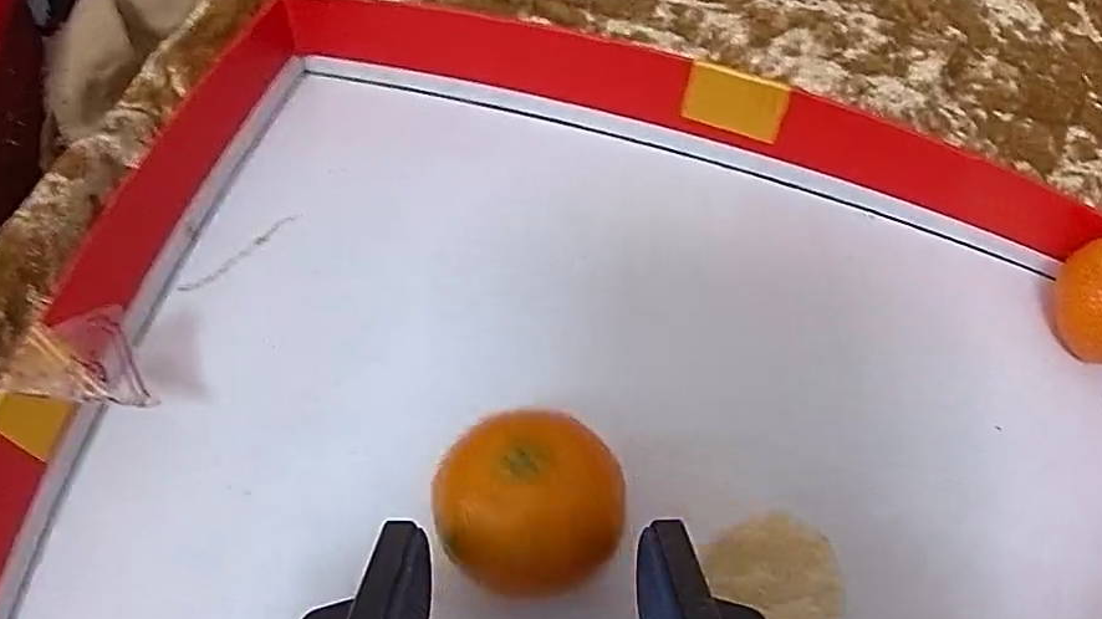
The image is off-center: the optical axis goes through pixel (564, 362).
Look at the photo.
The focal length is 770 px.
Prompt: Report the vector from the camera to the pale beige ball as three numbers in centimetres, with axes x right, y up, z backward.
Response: (4.7, -4.3, -12.9)

